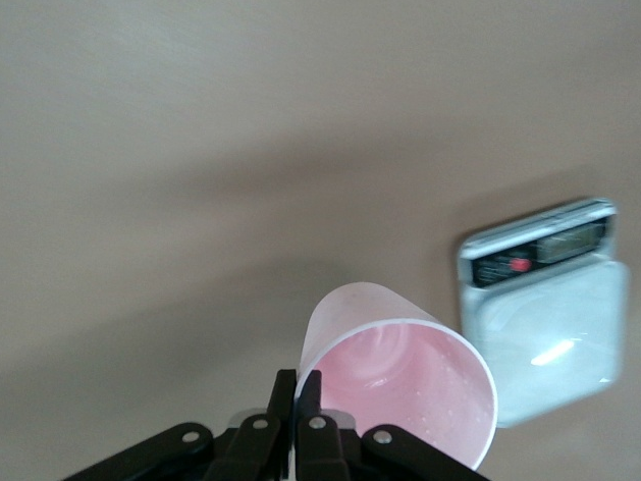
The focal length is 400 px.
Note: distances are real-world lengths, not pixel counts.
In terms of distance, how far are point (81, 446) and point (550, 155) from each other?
0.447 metres

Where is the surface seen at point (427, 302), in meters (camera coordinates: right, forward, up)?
(0.093, 0.342, -0.054)

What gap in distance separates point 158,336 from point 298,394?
195 mm

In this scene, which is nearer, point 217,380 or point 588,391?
point 217,380

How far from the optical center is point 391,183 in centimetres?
29.9

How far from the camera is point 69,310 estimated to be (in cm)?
27.4

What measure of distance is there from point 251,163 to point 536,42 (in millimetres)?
227

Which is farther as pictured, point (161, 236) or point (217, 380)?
point (217, 380)

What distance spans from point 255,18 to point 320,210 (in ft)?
0.429

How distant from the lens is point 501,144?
309mm

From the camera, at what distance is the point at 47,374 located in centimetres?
28.5

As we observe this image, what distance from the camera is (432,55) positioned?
0.900 ft

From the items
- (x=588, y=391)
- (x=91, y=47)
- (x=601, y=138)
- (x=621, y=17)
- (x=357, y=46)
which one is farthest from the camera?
(x=588, y=391)

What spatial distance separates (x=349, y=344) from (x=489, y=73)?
0.729 feet

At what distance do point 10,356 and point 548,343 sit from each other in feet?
1.391

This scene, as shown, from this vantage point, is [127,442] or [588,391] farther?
[588,391]

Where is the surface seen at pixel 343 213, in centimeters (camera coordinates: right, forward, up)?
(1.8, 29.8, 2.0)

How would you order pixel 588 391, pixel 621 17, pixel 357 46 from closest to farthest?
pixel 357 46, pixel 621 17, pixel 588 391

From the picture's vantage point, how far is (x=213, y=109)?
254 mm

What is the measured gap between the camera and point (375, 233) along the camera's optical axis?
0.310 m

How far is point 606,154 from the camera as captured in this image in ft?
1.102

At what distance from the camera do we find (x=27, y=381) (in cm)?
28.3

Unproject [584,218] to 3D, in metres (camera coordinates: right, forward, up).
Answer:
(0.220, 0.325, 0.018)
